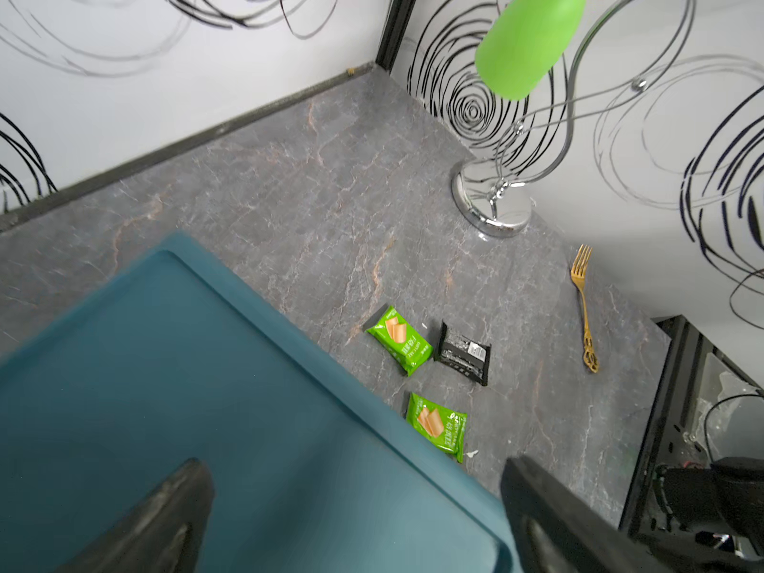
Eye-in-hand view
Question: How far must the arm move sideways so the gripper is aligned with the black cookie packet near (459, 353)? A rough figure will do. Don't use digits.
Answer: Right: thirteen centimetres

Question: How far must the arm move sideways so the gripper is aligned with the green packet near (398, 337)? A rough figure will do. Don't use digits.
Answer: Right: five centimetres

Question: Does the TCP fall short of the black cookie packet near (459, 353) after 42 centimetres along its heading?
Answer: No

